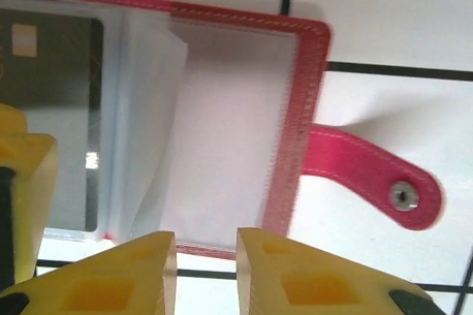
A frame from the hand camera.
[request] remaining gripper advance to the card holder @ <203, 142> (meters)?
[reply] 0.074
